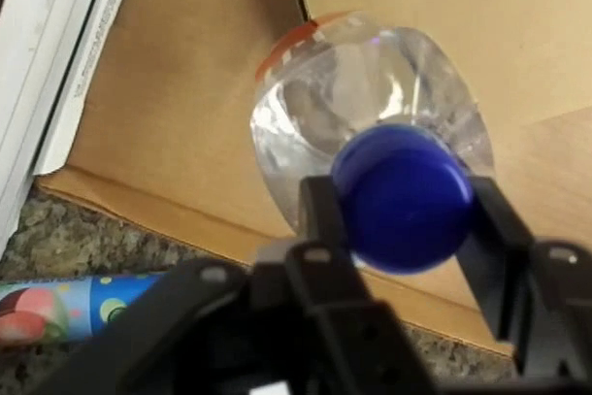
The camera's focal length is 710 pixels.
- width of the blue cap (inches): 1.1
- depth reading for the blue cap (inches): 5.7
